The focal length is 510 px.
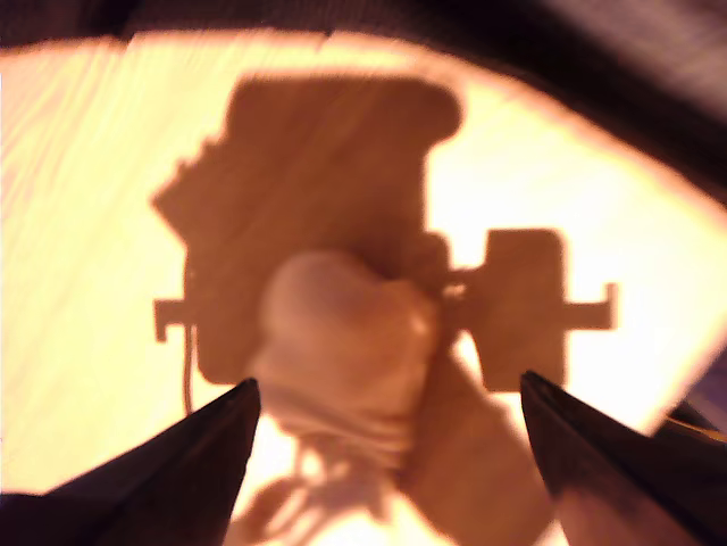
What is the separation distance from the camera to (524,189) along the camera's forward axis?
207 mm

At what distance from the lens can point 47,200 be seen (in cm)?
23.1

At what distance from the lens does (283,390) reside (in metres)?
0.196

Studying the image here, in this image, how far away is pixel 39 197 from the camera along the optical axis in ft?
0.759

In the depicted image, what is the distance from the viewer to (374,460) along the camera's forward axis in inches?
8.58

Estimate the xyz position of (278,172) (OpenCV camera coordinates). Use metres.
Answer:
(-0.039, -0.045, 0.218)

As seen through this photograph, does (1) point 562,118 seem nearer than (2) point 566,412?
No

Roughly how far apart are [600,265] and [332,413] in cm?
12.0

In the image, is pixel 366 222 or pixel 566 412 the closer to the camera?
pixel 566 412

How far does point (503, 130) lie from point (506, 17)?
0.043m

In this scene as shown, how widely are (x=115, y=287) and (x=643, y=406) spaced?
228 millimetres

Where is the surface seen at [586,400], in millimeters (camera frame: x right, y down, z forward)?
(87, 49, 208)

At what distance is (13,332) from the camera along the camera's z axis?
0.771 ft

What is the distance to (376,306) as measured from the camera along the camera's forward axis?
0.189m

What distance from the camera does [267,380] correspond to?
0.652ft

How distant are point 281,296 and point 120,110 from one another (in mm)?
114

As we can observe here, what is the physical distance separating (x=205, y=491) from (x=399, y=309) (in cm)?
10.4

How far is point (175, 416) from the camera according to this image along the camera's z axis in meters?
0.228

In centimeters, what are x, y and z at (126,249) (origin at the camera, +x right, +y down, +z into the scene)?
(-10.8, -1.3, 22.8)

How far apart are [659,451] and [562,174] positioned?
0.451 ft
